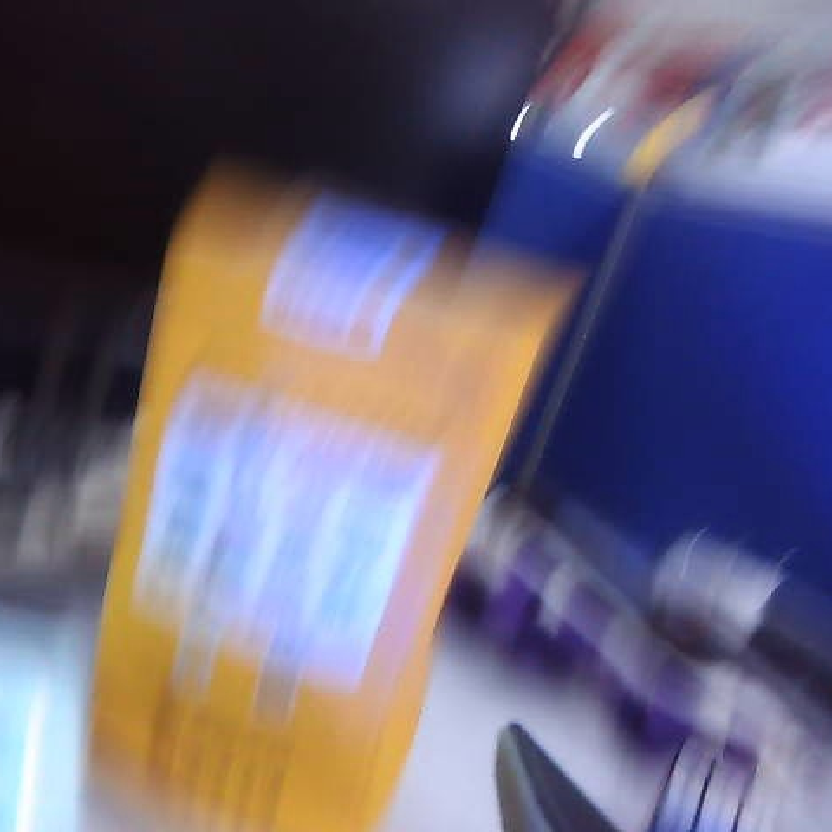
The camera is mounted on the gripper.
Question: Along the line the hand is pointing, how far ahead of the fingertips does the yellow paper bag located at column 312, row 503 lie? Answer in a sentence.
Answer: The along-axis distance from the fingertips to the yellow paper bag located at column 312, row 503 works out to 8.3in.

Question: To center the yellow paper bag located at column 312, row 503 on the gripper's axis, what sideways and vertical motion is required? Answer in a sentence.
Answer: Aligning the claw with the yellow paper bag located at column 312, row 503 in the gripper frame takes 0.3in right and 4.5in down.

